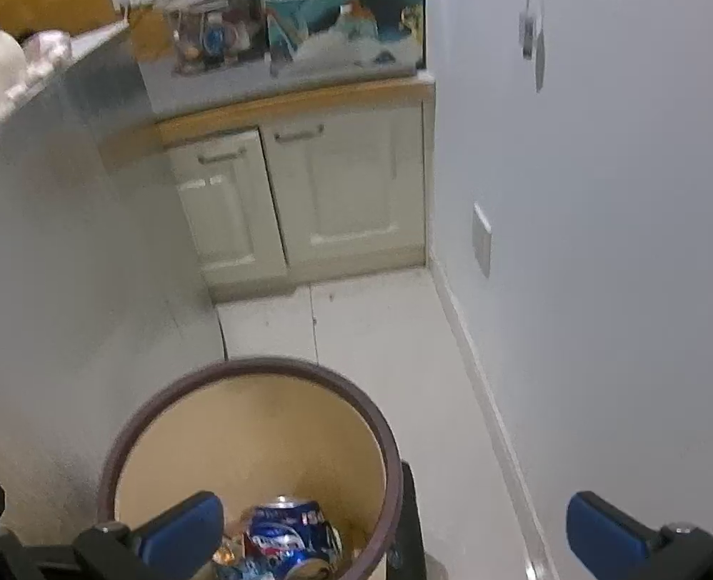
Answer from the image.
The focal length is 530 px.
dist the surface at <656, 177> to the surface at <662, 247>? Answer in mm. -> around 57 mm
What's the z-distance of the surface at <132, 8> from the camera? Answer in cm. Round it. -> around 135 cm
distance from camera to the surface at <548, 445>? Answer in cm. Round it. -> around 70 cm
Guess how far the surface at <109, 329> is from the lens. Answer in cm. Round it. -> around 65 cm
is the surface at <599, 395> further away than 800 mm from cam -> no
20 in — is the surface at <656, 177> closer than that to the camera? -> yes
